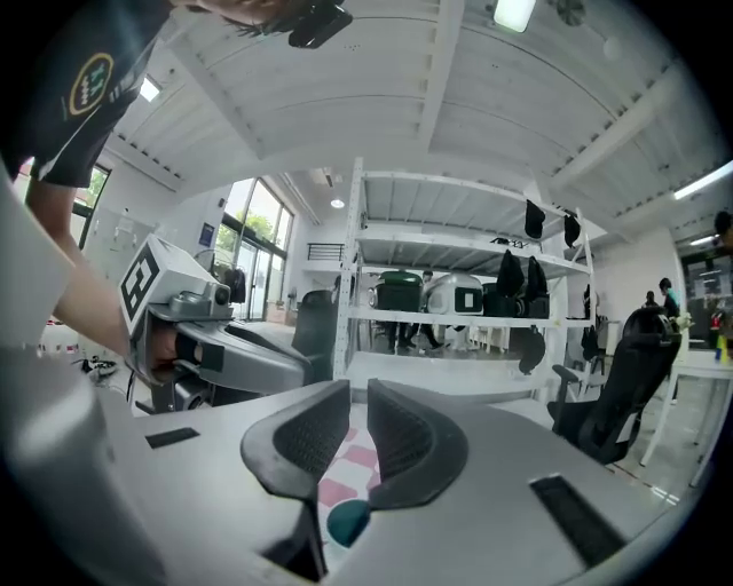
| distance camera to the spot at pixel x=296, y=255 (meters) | 6.04 |
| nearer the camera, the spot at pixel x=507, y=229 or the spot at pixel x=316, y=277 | spot at pixel x=507, y=229 |
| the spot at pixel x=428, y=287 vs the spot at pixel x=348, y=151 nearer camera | spot at pixel x=428, y=287 |
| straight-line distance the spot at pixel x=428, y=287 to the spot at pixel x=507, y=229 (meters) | 1.10 |
